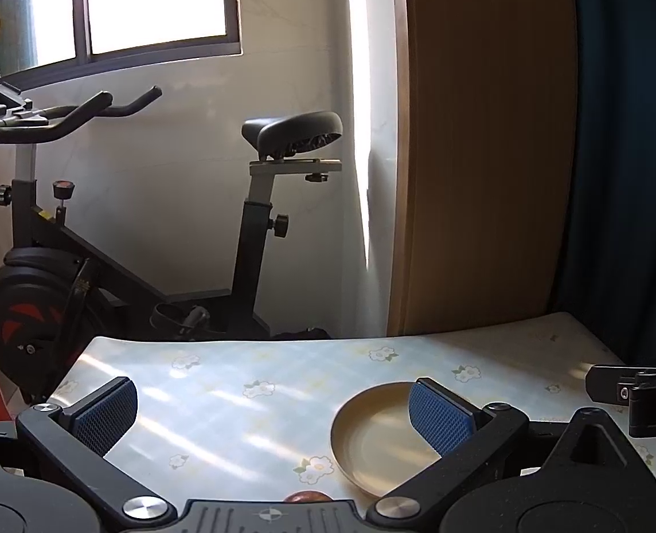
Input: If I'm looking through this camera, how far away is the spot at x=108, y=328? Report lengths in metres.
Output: Seen from the camera, the spot at x=108, y=328 lies at a depth of 0.990 metres.
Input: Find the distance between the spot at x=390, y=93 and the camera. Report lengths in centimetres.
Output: The range from the camera to the spot at x=390, y=93 is 70.1 centimetres.
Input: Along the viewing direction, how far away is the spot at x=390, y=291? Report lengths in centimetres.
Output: The estimated depth of the spot at x=390, y=291 from the camera is 78.9 centimetres.
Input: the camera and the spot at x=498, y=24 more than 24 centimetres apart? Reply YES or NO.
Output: YES
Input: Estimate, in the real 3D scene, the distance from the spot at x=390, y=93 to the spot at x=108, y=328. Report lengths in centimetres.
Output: Going straight from the spot at x=390, y=93 to the spot at x=108, y=328 covers 86.3 centimetres.
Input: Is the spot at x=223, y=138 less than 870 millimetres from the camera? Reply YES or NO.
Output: NO
